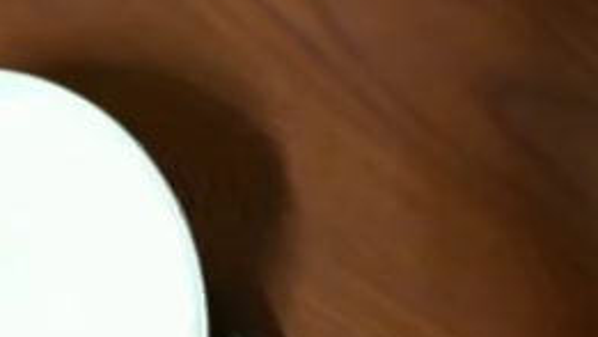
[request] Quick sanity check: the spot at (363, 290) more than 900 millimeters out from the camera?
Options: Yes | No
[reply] No
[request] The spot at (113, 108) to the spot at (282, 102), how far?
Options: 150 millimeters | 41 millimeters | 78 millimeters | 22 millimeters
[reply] 78 millimeters
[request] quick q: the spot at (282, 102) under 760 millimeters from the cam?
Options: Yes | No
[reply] Yes
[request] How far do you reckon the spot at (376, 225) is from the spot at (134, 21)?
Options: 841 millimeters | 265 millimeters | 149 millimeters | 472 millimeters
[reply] 149 millimeters
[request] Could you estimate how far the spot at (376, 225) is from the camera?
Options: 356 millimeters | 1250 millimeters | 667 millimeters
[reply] 356 millimeters
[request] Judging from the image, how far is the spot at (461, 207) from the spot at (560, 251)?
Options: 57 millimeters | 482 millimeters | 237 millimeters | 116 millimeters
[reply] 57 millimeters
